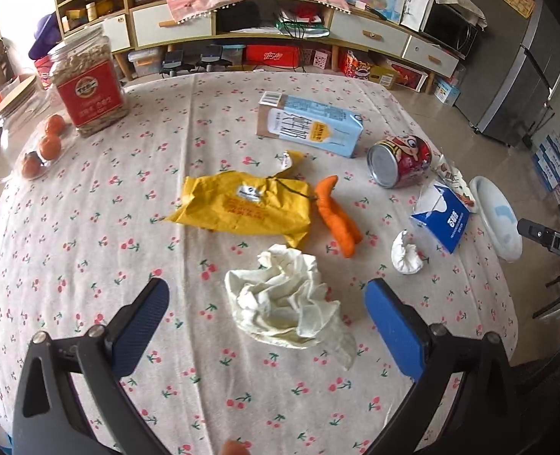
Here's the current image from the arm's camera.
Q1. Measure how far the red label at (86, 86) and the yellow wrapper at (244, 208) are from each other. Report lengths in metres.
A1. 0.269

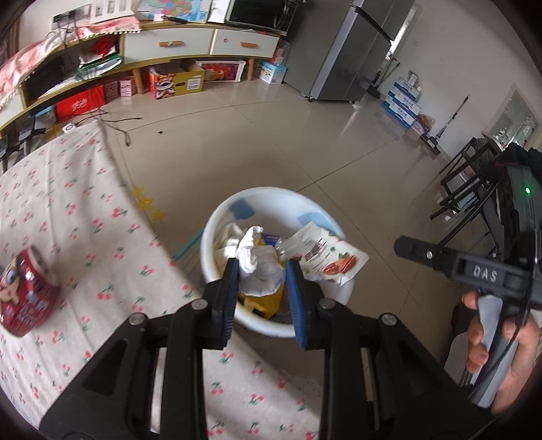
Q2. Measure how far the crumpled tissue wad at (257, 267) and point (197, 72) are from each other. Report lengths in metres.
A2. 1.146

